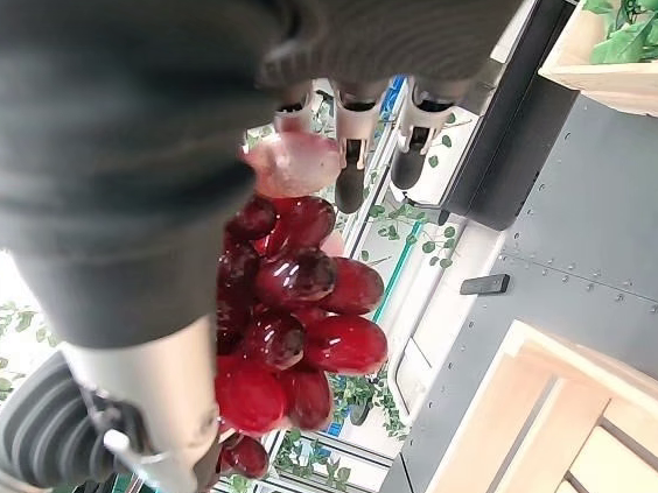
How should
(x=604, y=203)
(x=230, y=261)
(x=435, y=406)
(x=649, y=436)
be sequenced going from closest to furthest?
(x=230, y=261) → (x=649, y=436) → (x=604, y=203) → (x=435, y=406)

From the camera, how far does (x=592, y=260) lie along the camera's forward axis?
1.774 ft

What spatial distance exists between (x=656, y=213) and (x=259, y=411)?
1.805ft

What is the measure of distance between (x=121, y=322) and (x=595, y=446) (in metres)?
0.492

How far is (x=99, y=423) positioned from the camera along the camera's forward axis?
0.231ft

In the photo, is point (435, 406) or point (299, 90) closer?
point (299, 90)

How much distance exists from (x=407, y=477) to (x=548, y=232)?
57.4cm

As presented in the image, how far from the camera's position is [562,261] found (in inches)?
23.75

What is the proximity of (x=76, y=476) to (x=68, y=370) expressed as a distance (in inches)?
1.64

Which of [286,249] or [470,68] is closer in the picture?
[470,68]

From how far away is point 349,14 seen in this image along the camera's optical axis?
0.204ft

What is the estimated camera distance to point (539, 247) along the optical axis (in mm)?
683

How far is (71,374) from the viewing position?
137 mm

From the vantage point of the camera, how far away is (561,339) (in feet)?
1.112

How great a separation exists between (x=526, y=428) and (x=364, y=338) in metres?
0.367

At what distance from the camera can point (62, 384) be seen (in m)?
0.133

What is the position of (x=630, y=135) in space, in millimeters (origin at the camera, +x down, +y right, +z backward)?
(-157, 432, -579)

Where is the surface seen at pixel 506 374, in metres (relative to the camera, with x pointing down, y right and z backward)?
(0.129, 0.177, -0.376)

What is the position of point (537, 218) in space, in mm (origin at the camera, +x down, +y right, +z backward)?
(-50, 391, -739)

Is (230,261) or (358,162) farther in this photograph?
(358,162)

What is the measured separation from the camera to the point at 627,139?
58.5 centimetres

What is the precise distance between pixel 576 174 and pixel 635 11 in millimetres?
273

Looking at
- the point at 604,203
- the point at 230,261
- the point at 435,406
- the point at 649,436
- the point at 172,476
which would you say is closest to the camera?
the point at 172,476
